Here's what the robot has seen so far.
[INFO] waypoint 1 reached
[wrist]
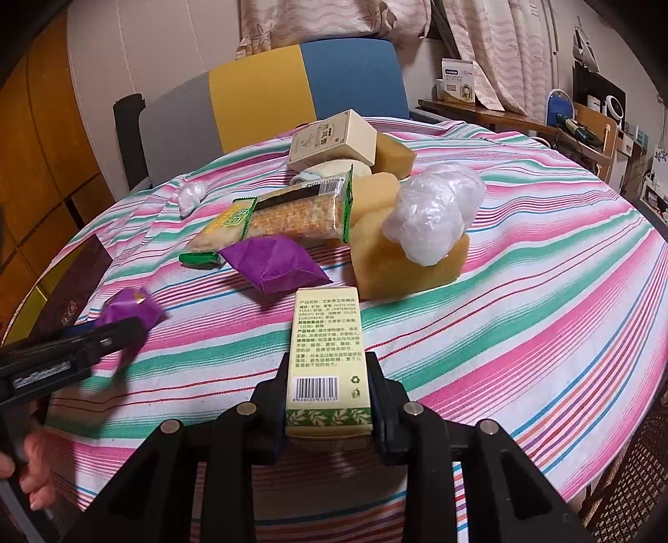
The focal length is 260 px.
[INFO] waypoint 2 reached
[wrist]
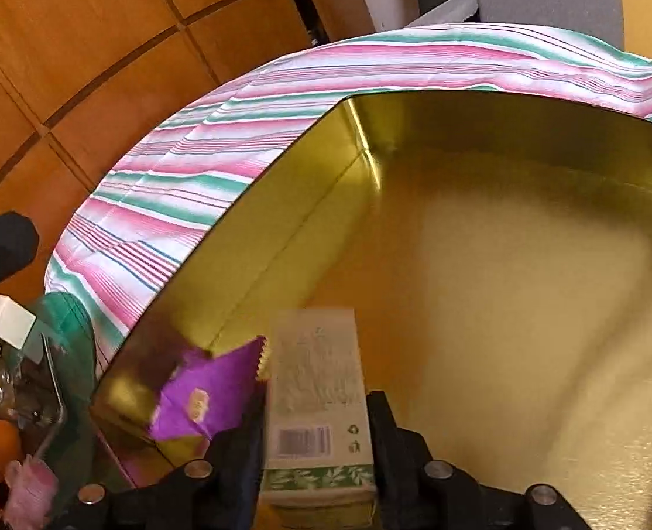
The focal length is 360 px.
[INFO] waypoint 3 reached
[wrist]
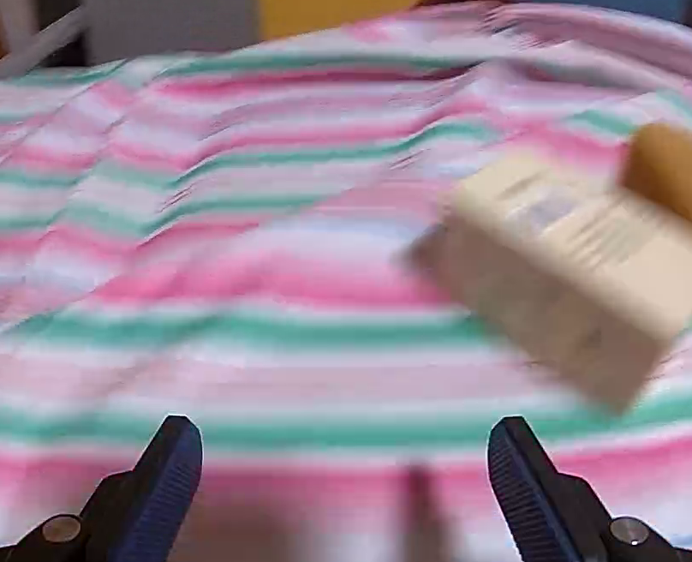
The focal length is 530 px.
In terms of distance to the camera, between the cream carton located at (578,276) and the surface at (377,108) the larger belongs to the surface at (377,108).
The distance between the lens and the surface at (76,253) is 25.3cm.
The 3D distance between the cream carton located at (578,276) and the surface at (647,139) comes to 9.8cm.
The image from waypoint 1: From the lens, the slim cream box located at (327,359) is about 9.6cm away.
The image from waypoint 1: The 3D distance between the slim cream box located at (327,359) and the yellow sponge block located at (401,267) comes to 7.1cm.
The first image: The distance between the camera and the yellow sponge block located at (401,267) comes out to 13.9cm.
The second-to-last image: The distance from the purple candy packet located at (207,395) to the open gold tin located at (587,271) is 19.5cm.
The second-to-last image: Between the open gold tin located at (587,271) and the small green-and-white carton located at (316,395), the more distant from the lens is the open gold tin.
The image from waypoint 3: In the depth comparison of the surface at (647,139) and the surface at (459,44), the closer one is the surface at (647,139).
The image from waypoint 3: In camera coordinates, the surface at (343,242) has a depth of 22.7cm.
